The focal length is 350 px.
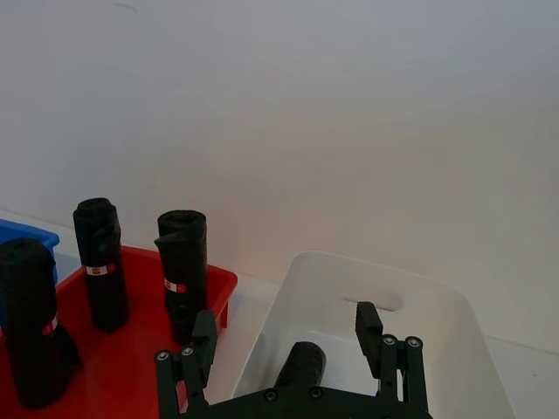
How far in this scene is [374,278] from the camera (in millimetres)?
393

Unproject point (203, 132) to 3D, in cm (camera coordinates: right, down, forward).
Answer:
(-9.9, -10.2, 45.3)

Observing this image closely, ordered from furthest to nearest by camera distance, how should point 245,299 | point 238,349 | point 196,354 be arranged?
point 245,299 → point 238,349 → point 196,354

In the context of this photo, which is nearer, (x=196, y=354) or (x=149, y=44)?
(x=196, y=354)

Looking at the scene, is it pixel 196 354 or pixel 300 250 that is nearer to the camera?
pixel 196 354

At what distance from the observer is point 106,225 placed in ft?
1.134

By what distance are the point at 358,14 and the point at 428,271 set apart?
0.320 m

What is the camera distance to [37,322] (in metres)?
0.275

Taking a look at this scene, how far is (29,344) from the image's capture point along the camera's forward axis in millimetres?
279

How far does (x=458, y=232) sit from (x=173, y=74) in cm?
40.4

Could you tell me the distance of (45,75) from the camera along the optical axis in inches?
18.77

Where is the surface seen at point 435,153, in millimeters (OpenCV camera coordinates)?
(177, -64, 387)

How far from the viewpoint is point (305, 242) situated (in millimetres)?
483

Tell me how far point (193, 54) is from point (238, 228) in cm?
23.7

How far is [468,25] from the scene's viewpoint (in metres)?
0.330

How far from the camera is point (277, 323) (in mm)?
353

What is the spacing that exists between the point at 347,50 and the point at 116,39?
28.9 centimetres

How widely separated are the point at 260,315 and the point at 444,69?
36.3cm

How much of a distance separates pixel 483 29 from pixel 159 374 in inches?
15.45

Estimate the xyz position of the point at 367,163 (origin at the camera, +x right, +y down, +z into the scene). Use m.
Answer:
(0.107, -0.056, 0.413)

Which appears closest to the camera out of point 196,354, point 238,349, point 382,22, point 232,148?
point 196,354

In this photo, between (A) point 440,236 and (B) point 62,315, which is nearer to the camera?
(B) point 62,315

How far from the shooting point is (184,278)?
34.5 centimetres
